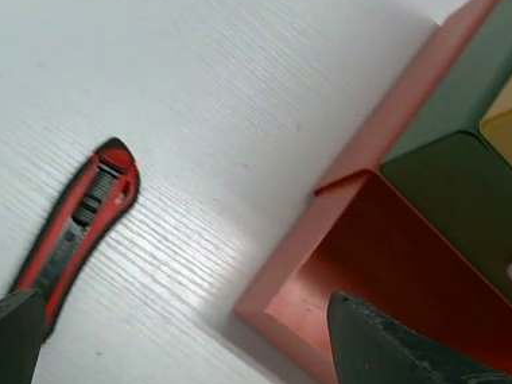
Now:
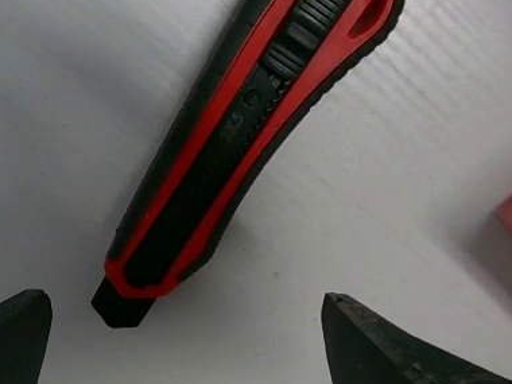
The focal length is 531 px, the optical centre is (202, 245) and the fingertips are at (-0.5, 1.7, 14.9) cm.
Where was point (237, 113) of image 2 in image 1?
[62, 245]
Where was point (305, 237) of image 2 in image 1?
[114, 325]
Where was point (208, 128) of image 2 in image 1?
[46, 251]
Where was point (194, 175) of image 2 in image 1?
[39, 279]
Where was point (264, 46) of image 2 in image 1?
[74, 208]
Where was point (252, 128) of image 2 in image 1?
[70, 252]
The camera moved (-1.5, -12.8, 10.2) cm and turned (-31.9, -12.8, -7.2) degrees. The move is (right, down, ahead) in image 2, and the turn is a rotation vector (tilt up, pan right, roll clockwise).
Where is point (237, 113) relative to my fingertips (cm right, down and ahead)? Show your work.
Same point in image 1: (62, 245)
Lens distortion: small
Without the rotation = (62, 245) rotated by (31.9, 12.8, 7.2) degrees = (195, -94)
Shift in y = -94 − 113 = -207 px
Pixels from centre = -94 − 245 = -339 px
Depth = (focal length × move down − pixels from centre × move ahead) / shift = (531 × (-12.8) − (-339) × 10.2) / (-207) = (-6796.8 − (-3457.8)) / (-207) = -3339 / (-207) = 16.1 cm
Right of the camera = (x − centre x) × depth / focal length = (237 − 202) × 16.1 / 531 = 1.1 cm
Down from the camera = (y − centre y) × depth / focal length = (113 − 245) × 16.1 / 531 = -4.0 cm
From the fingertips = (right, down, depth) − fingertips = (1.1, -4.0, 16.1) − (-0.5, 1.7, 14.9) = (1.6, -5.7, 1.2) cm
Would the fingertips close on that exact spot? no
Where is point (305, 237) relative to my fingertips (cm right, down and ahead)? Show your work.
Same point in image 1: (114, 325)
Lens distortion: small
Without the rotation = (114, 325) rotated by (31.9, 12.8, 7.2) degrees = (244, 11)
Shift in y = 11 − 237 = -226 px
Pixels from centre = 11 − 245 = -234 px
Depth = (focal length × move down − pixels from centre × move ahead) / shift = (531 × (-12.8) − (-234) × 10.2) / (-226) = (-6796.8 − (-2386.8)) / (-226) = -4410 / (-226) = 19.5 cm
Right of the camera = (x − centre x) × depth / focal length = (305 − 202) × 19.5 / 531 = 3.8 cm
Down from the camera = (y − centre y) × depth / focal length = (237 − 245) × 19.5 / 531 = -0.3 cm
From the fingertips = (right, down, depth) − fingertips = (3.8, -0.3, 19.5) − (-0.5, 1.7, 14.9) = (4.3, -2.0, 4.6) cm
Would the fingertips close on that exact spot? no
